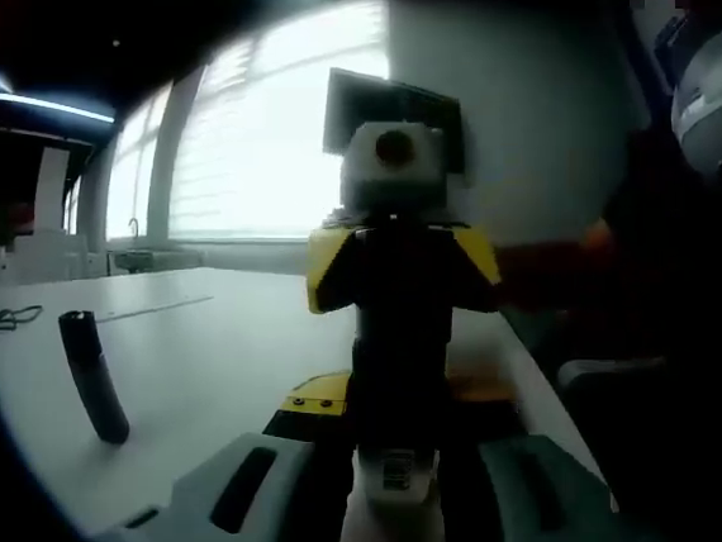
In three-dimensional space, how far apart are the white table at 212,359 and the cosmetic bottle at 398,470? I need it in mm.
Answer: 244 mm
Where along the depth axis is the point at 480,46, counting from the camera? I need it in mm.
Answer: 1017 mm
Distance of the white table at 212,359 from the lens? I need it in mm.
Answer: 253 mm
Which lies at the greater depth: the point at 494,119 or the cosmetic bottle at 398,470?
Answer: the point at 494,119
